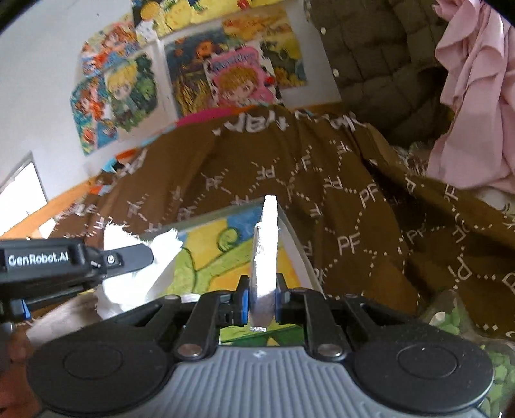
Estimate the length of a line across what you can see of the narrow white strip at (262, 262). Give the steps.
Real span ≈ 1.3 cm
Opposite edges: (252, 262), (277, 263)
Span in the image = √((277 - 252)² + (263 - 262)²) = 25 px
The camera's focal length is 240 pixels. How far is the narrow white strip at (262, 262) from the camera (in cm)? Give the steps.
Distance = focal length · real span / span in the image = 240 · 1.3 / 25 = 12.5 cm
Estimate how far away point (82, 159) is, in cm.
93.2
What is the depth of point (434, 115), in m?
0.359
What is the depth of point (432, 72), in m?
0.299
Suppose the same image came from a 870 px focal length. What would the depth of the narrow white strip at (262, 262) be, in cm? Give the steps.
Distance = focal length · real span / span in the image = 870 · 1.3 / 25 = 45.2 cm
